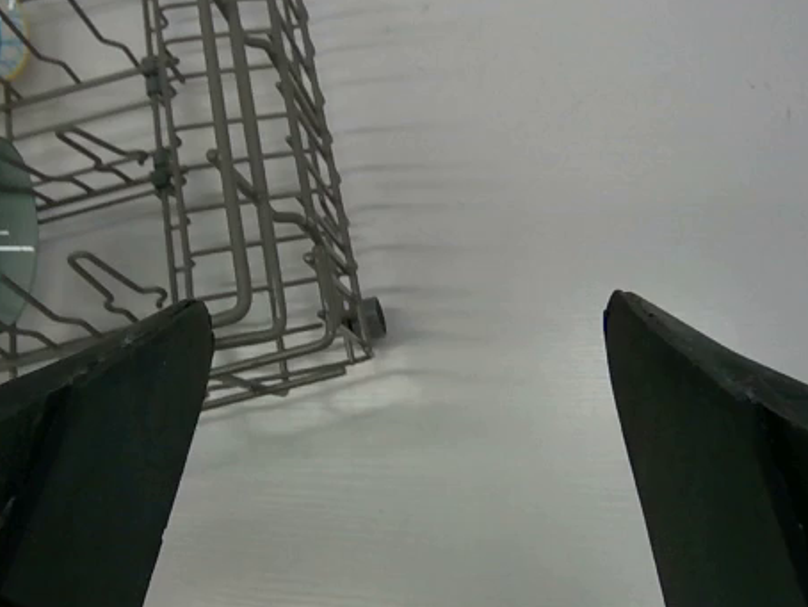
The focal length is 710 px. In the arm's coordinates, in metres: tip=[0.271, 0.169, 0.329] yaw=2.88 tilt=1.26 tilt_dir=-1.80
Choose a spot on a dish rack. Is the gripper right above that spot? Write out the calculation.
Dish rack: pixel (162, 114)
Spot straight below the gripper: (485, 439)
Error right in the picture ≈ -0.212 m
Error up in the picture ≈ 0.217 m
Picture right, in the arm's axes = (cos(yaw), sin(yaw)) = (cos(2.88), sin(2.88)) = (-0.966, 0.259)
Picture up, in the arm's axes = (-sin(yaw), cos(yaw)) = (-0.259, -0.966)
Move = error right · picture right + error up · picture up = -0.212 · (-0.966, 0.259) + 0.217 · (-0.259, -0.966) = (0.149, -0.265) m
Target = tip + move = (0.271, 0.169) + (0.149, -0.265) = (0.420, -0.096) m
Distance to move = √(0.149² + (-0.265)²) = 0.304 m
Lined up (within 0.02 m)? 0.304 ≥ 0.02, so no
